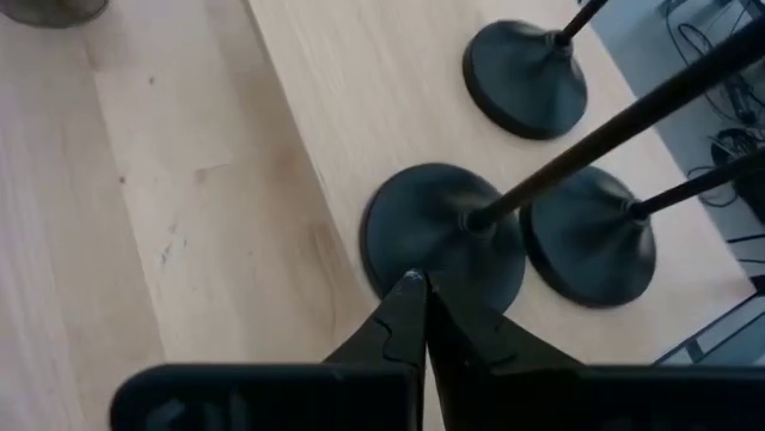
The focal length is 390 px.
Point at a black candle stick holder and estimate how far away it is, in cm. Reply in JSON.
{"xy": [524, 78], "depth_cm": 18.1}
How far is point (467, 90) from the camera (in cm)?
19.2
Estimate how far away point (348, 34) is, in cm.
18.2
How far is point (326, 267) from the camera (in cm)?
29.2
